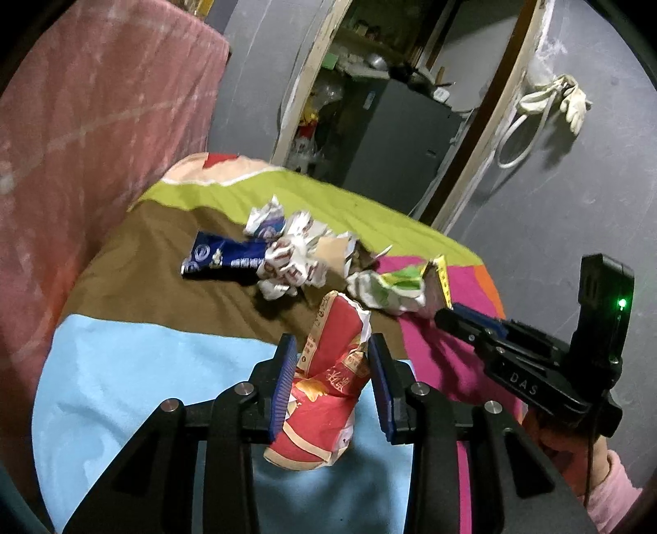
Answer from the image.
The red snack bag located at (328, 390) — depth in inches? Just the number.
4.2
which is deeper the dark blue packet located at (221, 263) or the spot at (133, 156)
spot at (133, 156)
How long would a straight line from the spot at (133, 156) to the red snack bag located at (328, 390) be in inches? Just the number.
12.7
